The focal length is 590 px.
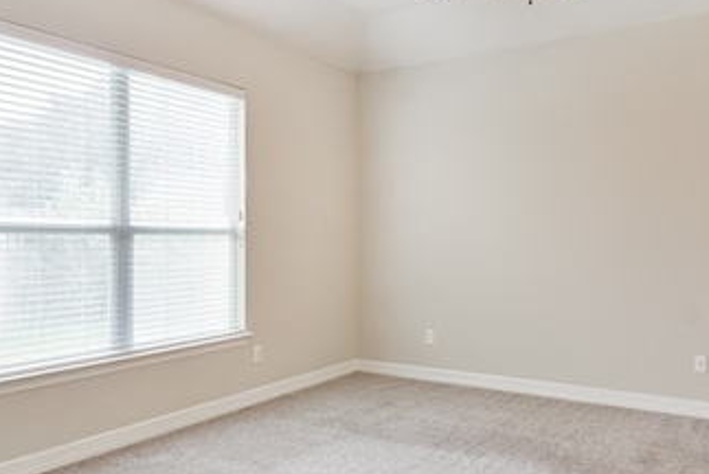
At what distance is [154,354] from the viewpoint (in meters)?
3.81

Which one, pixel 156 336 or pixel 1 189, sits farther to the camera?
pixel 156 336

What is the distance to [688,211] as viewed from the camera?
3.83 m

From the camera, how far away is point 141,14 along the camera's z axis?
3742 millimetres

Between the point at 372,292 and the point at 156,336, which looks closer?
the point at 156,336

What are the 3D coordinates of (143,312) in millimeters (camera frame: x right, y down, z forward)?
(-1273, 470, 3831)

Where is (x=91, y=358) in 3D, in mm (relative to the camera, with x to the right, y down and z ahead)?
(-1450, 686, 3506)

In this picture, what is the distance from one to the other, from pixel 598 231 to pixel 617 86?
3.45 ft

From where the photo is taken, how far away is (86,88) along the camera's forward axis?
11.5ft

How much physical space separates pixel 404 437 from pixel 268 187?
2.12m

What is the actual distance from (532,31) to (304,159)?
6.70 feet

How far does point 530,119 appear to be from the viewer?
451 centimetres

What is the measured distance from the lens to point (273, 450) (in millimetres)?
3476

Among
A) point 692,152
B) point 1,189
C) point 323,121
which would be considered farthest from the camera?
point 323,121

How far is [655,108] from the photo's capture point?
3.96 metres

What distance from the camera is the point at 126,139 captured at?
3.73 metres

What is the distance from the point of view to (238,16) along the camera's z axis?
4.25 meters

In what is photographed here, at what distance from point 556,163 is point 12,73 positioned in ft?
11.4

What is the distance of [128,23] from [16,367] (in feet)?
6.62

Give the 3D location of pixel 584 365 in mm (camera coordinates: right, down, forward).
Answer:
(1736, 956, 4252)

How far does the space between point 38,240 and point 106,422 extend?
1109 mm

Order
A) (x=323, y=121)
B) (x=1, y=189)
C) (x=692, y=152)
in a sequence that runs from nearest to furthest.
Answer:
1. (x=1, y=189)
2. (x=692, y=152)
3. (x=323, y=121)

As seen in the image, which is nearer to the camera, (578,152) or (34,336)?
(34,336)
